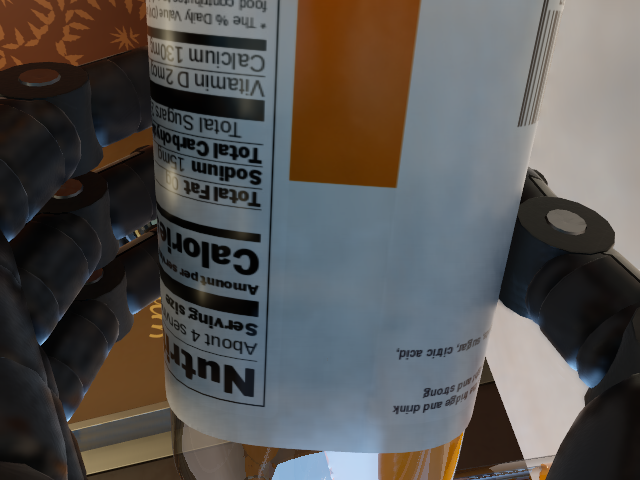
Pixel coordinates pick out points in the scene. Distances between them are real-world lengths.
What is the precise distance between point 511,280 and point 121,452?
1218 millimetres

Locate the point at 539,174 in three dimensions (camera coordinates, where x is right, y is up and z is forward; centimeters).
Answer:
(5.3, 1.6, 13.5)

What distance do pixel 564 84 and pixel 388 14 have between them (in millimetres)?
212

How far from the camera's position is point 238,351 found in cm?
10.5

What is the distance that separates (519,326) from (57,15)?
2.025m

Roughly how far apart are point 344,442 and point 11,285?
0.073m

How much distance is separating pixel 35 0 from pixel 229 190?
2.201 meters

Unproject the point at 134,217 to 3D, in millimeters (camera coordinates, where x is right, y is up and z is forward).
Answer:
(-40, 5, 119)

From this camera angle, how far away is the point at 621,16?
199mm

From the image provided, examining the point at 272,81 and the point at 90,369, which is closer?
the point at 272,81

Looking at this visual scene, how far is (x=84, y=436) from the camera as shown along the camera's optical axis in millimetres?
1129

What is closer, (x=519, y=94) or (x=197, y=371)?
(x=519, y=94)

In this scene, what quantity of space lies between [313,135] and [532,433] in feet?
1.759

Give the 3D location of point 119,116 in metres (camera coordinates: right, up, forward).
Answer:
(-0.038, 0.023, 0.104)

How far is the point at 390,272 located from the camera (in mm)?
98

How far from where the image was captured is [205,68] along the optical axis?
86 millimetres

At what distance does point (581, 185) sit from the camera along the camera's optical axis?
0.890 ft

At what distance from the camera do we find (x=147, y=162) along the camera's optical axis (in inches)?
4.81

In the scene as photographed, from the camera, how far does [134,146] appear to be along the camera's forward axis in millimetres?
1884

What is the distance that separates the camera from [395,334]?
0.103m
